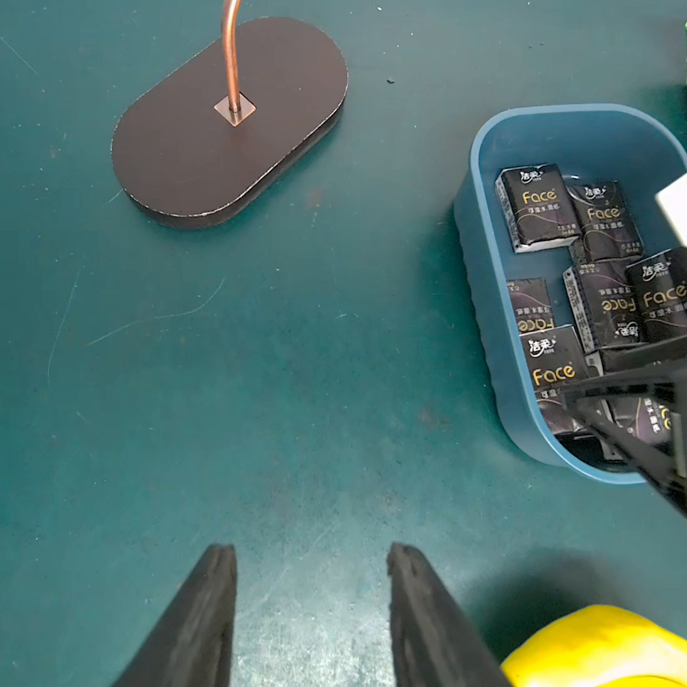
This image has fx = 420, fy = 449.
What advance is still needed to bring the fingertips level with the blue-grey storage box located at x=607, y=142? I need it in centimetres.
27.3 centimetres
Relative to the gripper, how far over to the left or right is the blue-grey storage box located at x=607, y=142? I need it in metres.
Right 0.215 metres
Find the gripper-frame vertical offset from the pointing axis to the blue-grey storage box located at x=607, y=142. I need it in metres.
Up 0.067 metres
